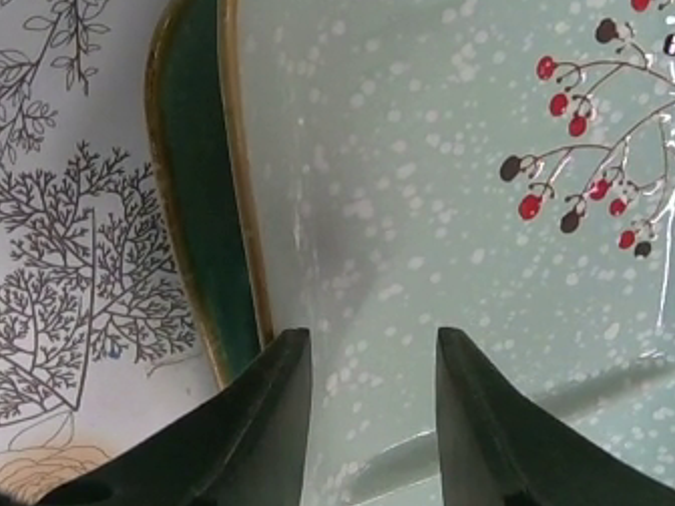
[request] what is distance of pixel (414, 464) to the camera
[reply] Approximately 200 millimeters
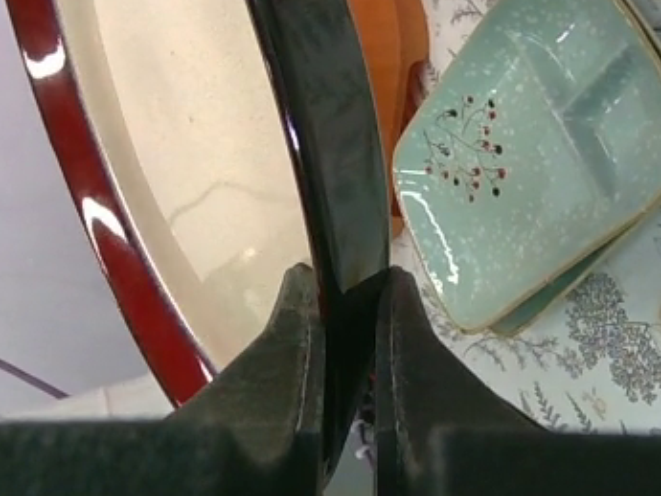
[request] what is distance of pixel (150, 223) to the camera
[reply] Approximately 250 millimeters
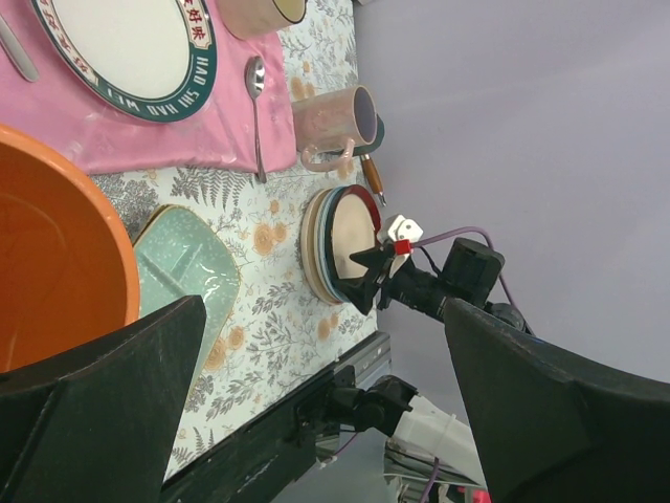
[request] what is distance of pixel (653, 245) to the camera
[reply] Approximately 692 millimeters
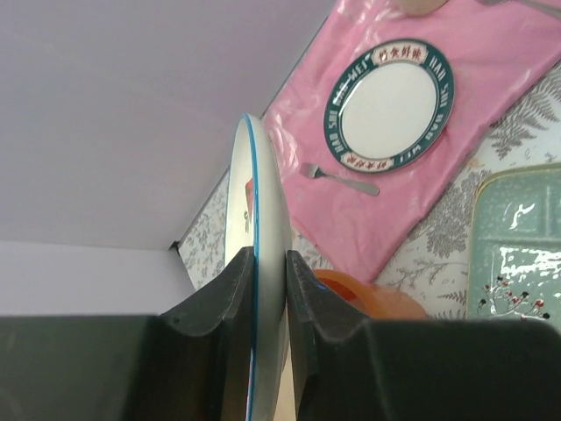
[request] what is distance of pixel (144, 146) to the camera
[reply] Approximately 657 millimeters
